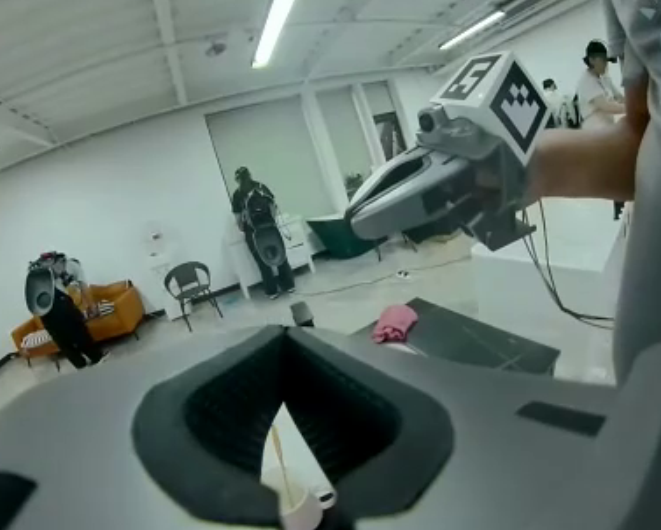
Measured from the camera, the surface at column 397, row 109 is 4.38 metres away.
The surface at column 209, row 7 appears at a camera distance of 1.33 metres.
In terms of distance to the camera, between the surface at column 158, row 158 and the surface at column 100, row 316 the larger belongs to the surface at column 158, row 158.
